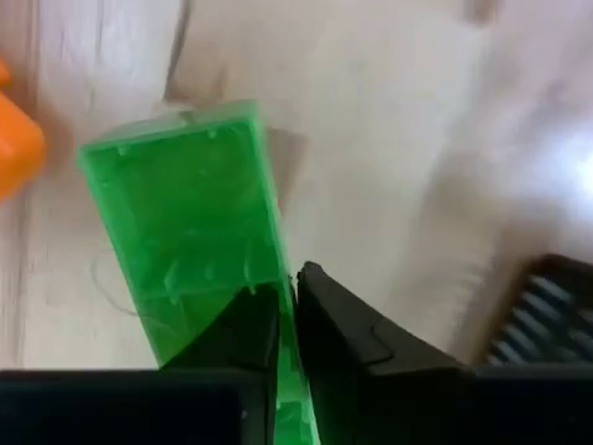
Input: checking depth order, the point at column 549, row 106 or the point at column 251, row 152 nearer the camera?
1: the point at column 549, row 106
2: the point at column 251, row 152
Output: 2
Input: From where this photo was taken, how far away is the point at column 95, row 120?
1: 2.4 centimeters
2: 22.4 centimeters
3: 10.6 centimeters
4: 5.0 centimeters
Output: 3
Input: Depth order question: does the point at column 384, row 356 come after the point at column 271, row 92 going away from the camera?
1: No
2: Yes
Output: 1
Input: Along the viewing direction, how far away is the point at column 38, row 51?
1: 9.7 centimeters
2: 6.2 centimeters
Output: 1
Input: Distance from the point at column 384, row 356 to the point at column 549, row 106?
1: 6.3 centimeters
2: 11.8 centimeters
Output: 2
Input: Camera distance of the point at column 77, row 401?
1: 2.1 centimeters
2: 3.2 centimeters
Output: 2
